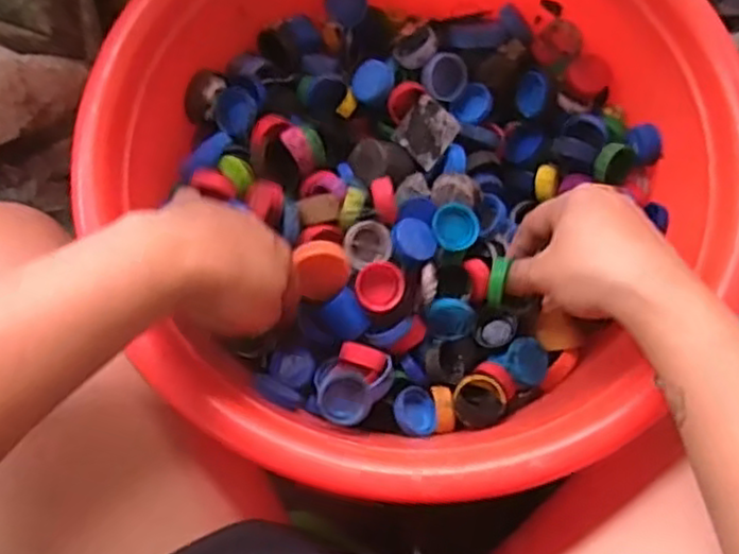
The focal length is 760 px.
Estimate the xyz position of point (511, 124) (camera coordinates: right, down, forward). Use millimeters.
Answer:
(104, -112, 554)

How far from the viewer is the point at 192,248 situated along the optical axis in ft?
1.167

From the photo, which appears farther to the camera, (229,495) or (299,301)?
(299,301)

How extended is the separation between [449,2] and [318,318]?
25.8 centimetres

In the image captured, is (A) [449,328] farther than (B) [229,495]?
Yes

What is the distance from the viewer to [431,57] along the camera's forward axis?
1.761ft

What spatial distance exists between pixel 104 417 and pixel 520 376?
250mm

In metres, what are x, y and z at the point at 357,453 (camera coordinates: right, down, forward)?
(-0.007, 0.094, 0.402)

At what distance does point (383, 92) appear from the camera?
21.02 inches

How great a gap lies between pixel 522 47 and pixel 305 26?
158 mm

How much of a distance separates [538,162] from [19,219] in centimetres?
33.7

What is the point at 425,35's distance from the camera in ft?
1.768

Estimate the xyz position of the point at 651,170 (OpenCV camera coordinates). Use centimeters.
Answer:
(19.4, -7.4, 52.0)

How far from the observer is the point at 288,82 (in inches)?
21.32

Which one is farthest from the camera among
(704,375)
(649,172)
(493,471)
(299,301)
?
(649,172)

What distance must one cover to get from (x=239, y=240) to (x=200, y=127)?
0.179 metres

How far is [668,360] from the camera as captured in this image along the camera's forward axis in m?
0.344

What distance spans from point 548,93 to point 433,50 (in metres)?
0.086

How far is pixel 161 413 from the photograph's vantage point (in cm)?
40.8

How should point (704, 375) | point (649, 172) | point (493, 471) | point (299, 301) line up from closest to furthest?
point (704, 375), point (493, 471), point (299, 301), point (649, 172)

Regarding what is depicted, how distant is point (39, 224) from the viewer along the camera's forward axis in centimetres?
42.4

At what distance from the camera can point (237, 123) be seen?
0.521 metres

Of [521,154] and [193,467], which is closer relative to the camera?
[193,467]
